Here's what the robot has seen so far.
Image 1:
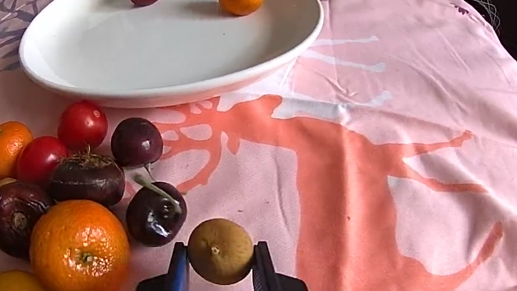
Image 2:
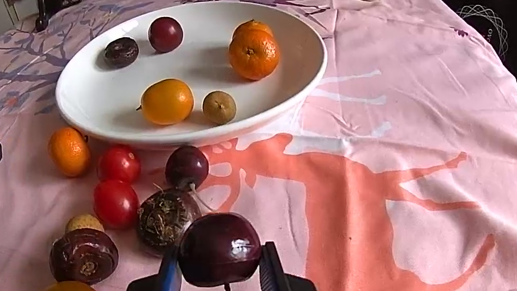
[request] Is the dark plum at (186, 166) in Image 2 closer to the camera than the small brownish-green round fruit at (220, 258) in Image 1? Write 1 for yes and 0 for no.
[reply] 0
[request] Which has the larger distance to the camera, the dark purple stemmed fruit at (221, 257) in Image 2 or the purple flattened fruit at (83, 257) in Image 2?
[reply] The purple flattened fruit.
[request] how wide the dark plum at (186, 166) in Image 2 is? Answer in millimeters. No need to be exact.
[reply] 28 millimetres.
